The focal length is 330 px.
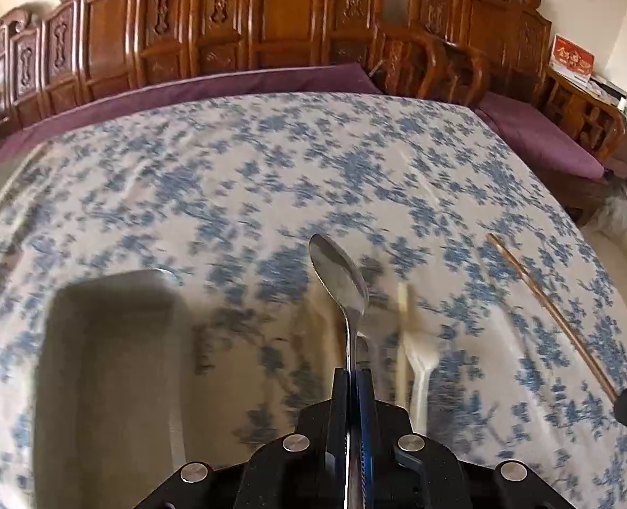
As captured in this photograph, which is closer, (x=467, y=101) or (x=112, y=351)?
(x=112, y=351)

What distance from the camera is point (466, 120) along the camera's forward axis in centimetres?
58.3

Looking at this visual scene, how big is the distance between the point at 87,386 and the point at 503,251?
436 mm

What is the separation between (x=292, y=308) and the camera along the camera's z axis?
0.887ft

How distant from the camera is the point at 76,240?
0.321 m

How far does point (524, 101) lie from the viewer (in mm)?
1174

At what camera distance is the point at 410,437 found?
0.074 metres

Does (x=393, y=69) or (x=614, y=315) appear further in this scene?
(x=393, y=69)

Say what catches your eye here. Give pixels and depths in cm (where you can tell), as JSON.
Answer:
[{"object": "bin", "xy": [107, 393], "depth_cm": 20.9}, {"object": "spoon", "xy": [340, 275]}]

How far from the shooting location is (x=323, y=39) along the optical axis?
1.039 metres

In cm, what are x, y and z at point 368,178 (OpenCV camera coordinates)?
(6.7, -9.6, 40.0)

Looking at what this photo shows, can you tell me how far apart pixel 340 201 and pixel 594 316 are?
1.084 ft

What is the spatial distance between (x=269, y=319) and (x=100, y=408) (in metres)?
0.163

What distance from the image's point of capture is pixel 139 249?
312mm

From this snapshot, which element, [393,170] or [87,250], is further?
[393,170]

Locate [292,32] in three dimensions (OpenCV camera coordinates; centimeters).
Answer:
(-10.4, -82.8, 101.2)

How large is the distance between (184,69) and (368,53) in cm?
68.9

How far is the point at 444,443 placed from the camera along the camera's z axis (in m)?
0.193
